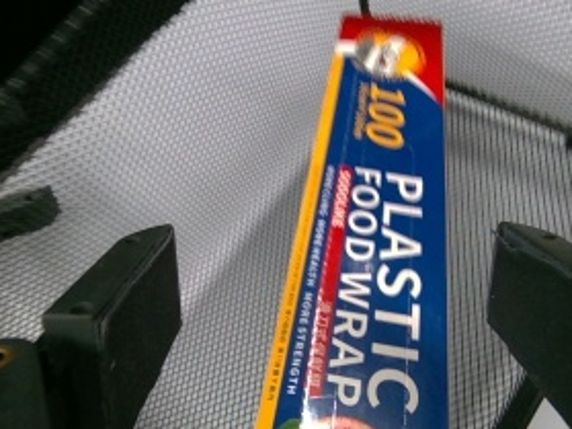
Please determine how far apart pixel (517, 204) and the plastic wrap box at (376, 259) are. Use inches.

That's roughly 5.3 in.

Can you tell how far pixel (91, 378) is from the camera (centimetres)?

The depth is 6.7 cm.

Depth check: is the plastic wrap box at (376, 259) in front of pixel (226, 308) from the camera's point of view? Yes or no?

yes

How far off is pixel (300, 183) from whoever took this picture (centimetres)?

Roughly 28.2 cm.

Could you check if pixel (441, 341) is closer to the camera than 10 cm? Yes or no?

no

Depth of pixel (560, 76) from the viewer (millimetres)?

Roughly 214 mm.

